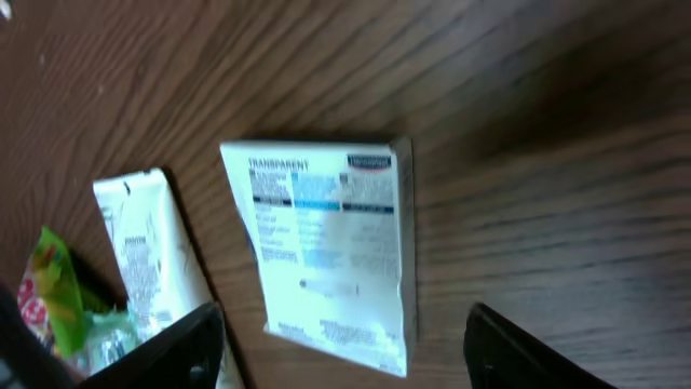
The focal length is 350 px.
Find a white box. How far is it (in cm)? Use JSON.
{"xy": [322, 193], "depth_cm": 13.7}
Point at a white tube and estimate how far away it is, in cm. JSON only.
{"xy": [164, 280], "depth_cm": 22.8}
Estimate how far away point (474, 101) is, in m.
0.121
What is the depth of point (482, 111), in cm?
12.1
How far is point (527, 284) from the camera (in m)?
0.137
